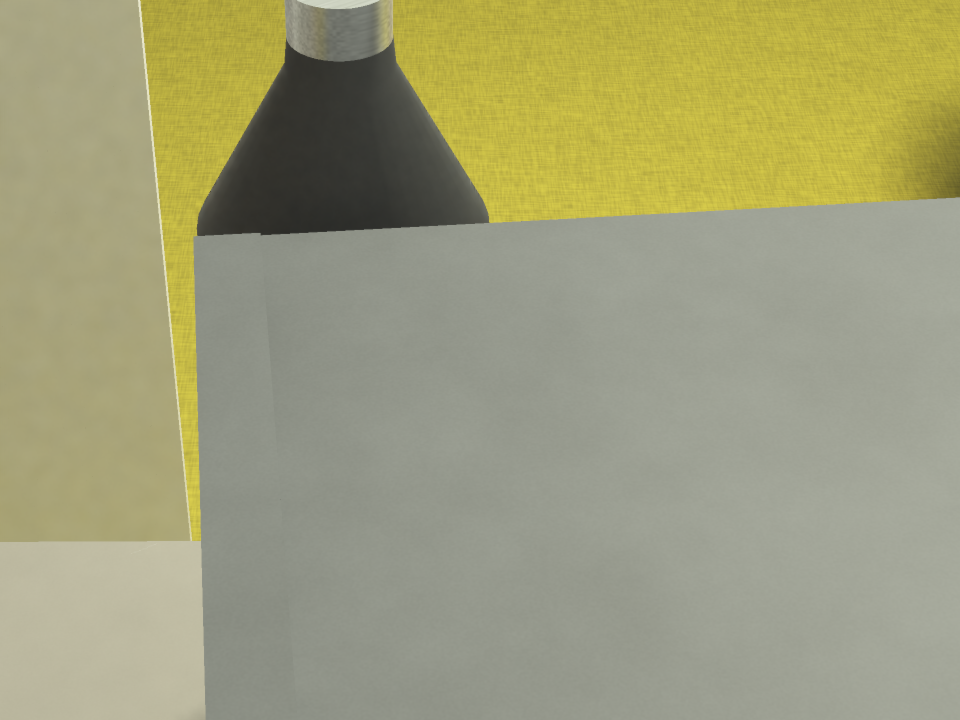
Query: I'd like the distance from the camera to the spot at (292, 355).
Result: ~0.453 m
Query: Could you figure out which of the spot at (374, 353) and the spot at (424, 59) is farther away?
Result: The spot at (424, 59)
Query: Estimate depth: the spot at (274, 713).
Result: ~0.363 m
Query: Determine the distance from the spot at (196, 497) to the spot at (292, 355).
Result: ~1.663 m
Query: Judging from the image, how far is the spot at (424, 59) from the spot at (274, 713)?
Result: ~2.588 m
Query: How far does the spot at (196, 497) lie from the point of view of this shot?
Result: ~2.085 m
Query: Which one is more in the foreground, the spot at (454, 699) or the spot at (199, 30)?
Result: The spot at (454, 699)
